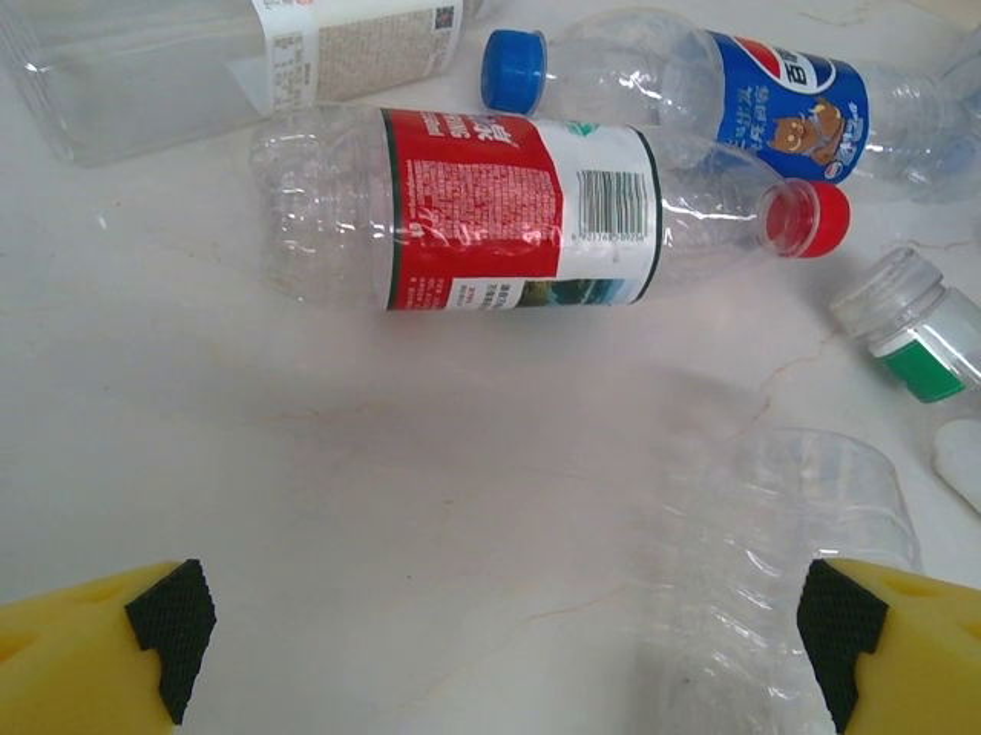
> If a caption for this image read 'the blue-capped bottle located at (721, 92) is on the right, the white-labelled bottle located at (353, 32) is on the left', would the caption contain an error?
no
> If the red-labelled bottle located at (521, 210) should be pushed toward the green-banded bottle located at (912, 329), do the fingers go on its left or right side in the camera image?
left
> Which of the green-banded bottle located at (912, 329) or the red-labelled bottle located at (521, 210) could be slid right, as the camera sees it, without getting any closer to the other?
the green-banded bottle
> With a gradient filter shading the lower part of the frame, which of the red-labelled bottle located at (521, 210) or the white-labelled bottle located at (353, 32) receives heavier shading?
the red-labelled bottle
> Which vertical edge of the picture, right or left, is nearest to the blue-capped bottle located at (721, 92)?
right
